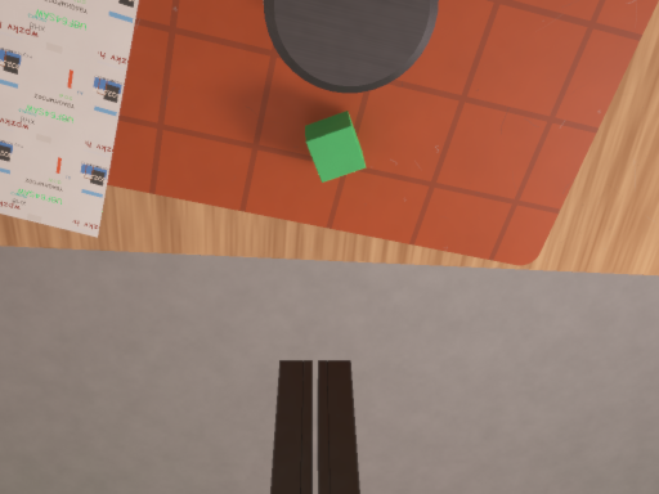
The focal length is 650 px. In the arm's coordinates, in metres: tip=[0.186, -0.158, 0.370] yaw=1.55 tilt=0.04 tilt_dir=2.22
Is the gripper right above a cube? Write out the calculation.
Cube: at (334, 147)
Going straight down, the gripper lands at: (300, 30)
Gap right in the image ≈ 0.017 m
Gap up in the image ≈ -0.059 m
Image right, in the arm's axes = (cos(yaw), sin(yaw)) = (cos(1.55), sin(1.55)) = (0.021, 1.000)
Image up, in the arm's axes = (-sin(yaw), cos(yaw)) = (-1.000, 0.021)
Move = gap right × image right + gap up × image up = 0.017 × (0.021, 1.000) + (-0.059) × (-1.000, 0.021) = (0.059, 0.016) m
Target = tip + move = (0.186, -0.158) + (0.059, 0.016) = (0.245, -0.142) m
Distance to move = √(0.059² + 0.016²) = 0.061 m
Lined up (within 0.02 m)? 0.061 ≥ 0.02, so no
